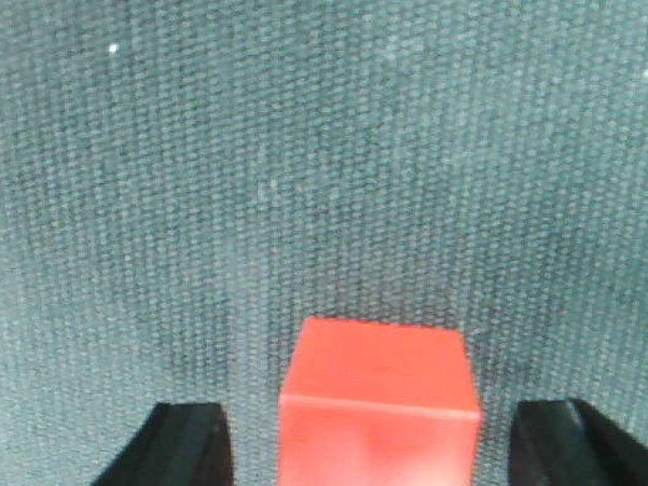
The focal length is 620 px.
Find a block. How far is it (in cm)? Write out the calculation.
Pixel: (378, 441)
Endpoints: (278, 436), (475, 454)
Apparent size = sqrt((475 - 278)^2 + (454 - 436)^2) = 198 px
Real size: about 3.3 cm
Depth = focal length * real size / apparent size = 620 * 3.3 / 198 = 10.3 cm
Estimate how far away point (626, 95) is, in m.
0.11
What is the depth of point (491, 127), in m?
0.11
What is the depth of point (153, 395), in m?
0.14
